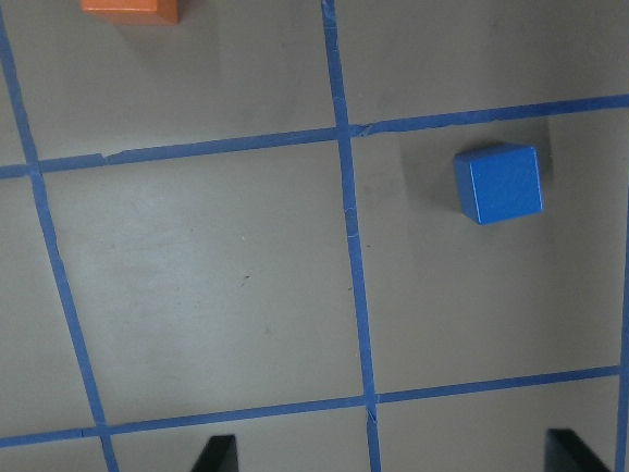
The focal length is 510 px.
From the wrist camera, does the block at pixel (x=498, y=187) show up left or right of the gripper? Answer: right
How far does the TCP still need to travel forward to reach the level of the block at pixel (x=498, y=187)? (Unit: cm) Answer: 22
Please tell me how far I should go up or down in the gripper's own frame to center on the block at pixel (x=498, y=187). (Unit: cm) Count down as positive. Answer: -9
